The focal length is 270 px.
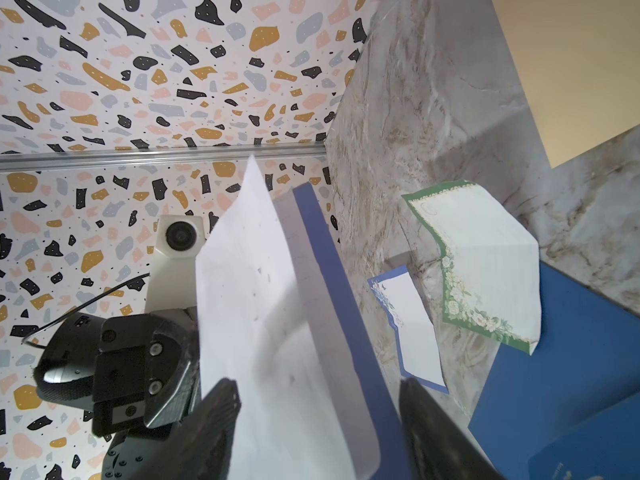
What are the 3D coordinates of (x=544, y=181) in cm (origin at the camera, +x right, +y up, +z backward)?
(17.8, 4.4, -21.4)

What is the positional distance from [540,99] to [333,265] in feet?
0.74

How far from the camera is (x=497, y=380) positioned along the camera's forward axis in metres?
0.28

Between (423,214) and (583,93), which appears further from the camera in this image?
(423,214)

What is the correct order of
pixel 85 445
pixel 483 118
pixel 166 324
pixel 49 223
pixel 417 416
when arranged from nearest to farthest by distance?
pixel 417 416 → pixel 166 324 → pixel 483 118 → pixel 85 445 → pixel 49 223

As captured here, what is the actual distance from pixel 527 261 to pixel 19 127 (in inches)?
37.69

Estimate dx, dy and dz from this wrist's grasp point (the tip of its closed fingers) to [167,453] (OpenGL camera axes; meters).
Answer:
(-0.036, 0.003, 0.032)

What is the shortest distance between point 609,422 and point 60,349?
1.293 ft

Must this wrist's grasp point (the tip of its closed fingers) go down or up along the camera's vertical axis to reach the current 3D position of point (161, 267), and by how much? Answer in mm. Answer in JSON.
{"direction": "up", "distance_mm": 30}

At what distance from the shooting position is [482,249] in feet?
0.92

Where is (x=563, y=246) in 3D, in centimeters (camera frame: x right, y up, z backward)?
(18.5, -0.5, -20.5)

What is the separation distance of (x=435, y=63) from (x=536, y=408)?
347mm

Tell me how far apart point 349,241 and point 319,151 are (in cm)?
33.4

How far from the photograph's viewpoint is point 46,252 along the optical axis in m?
0.70

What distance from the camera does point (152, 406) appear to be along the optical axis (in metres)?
0.16

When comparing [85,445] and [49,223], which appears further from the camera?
[49,223]

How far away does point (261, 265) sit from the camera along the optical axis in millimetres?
109

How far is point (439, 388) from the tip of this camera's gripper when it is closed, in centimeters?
35.3

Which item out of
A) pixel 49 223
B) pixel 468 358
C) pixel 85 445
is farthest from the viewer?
pixel 49 223

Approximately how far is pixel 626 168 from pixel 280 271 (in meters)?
0.22

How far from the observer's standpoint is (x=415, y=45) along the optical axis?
0.35m

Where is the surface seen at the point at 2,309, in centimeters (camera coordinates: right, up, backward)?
(-79.2, -16.0, -66.9)

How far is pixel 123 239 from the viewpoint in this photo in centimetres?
73.7

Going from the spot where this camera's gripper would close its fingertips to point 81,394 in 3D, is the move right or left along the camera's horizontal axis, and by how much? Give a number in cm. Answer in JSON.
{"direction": "left", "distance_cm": 20.1}

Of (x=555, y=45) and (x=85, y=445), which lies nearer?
(x=555, y=45)

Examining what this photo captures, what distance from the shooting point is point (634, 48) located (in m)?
0.16

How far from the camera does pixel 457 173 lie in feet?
0.99
